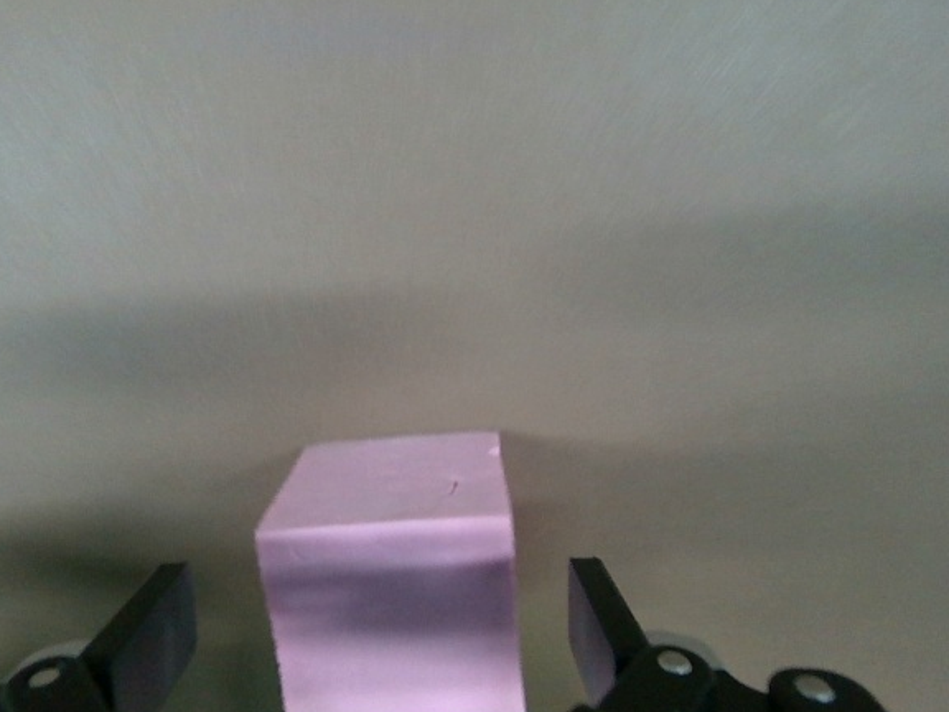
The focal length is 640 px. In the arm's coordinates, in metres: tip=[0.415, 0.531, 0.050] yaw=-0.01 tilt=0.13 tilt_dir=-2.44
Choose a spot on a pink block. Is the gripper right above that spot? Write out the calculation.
Pink block: at (389, 599)
Where the gripper would land: (383, 569)
Gap right in the image ≈ 0.004 m
Gap up in the image ≈ 0.003 m
Image right, in the arm's axes = (cos(yaw), sin(yaw)) = (cos(-0.01), sin(-0.01)) = (1.000, -0.010)
Image up, in the arm's axes = (-sin(yaw), cos(yaw)) = (0.010, 1.000)
Move = gap right * image right + gap up * image up = 0.004 * (1.000, -0.010) + 0.003 * (0.010, 1.000) = (0.004, 0.003) m
New position = tip + move = (0.415, 0.531) + (0.004, 0.003) = (0.419, 0.534) m
Distance to move = sqrt(0.004^2 + 0.003^2) = 0.005 m
Lined up (within 0.02 m)? 0.005 < 0.02, so yes
